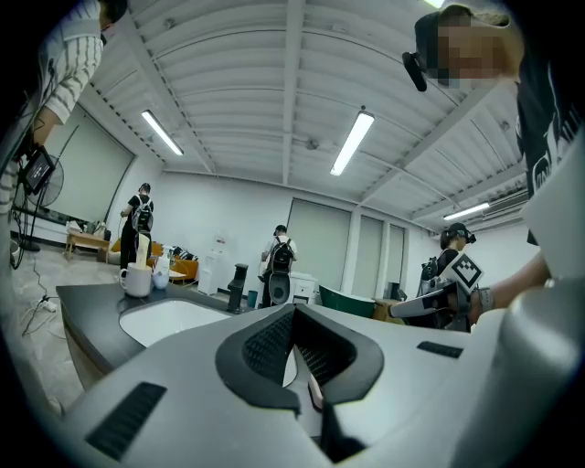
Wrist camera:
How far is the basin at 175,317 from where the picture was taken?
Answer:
0.31m
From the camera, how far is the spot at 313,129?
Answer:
1.84m
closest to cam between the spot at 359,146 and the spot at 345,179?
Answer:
the spot at 359,146
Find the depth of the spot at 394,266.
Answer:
3.44m
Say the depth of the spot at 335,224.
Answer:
3.46m
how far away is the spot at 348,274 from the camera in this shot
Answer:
3.20m
